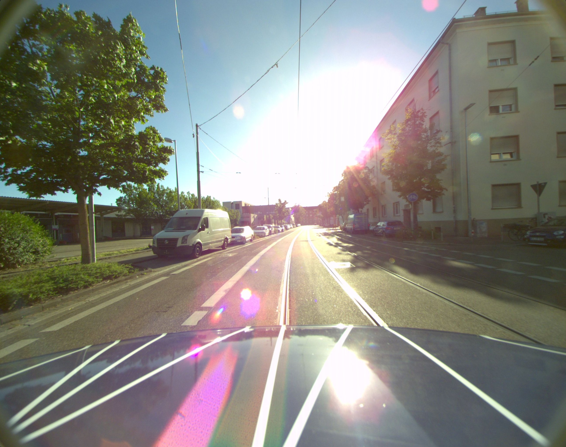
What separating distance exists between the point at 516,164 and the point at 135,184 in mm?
21357

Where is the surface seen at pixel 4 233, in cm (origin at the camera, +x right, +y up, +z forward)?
(-933, -26, 663)

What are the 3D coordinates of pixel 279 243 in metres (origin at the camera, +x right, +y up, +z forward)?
(-0.35, -1.50, 16.63)

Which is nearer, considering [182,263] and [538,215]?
[182,263]

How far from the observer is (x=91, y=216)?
1202 inches

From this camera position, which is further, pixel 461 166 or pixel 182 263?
pixel 461 166

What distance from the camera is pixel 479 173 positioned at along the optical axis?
44.1 feet

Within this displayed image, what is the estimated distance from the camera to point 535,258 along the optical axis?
7363 mm

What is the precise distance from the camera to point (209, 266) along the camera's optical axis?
828cm

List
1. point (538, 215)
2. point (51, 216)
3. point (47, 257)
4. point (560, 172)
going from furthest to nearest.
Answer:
point (51, 216), point (560, 172), point (538, 215), point (47, 257)

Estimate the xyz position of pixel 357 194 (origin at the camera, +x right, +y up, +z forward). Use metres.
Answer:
(10.59, 4.49, 28.69)

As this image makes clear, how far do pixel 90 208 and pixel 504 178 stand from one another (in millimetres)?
44210

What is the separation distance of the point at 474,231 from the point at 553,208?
727 centimetres

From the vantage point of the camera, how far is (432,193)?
44.0 feet

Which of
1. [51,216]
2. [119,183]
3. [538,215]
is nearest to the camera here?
[119,183]

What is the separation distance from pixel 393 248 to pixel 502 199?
30.5 ft

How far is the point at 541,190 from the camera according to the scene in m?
10.7

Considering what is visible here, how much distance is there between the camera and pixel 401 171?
14400mm

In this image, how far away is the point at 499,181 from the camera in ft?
43.7

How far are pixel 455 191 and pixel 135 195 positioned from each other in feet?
141

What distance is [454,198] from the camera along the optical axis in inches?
557

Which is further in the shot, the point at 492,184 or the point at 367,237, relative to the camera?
the point at 367,237

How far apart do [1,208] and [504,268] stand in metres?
40.0
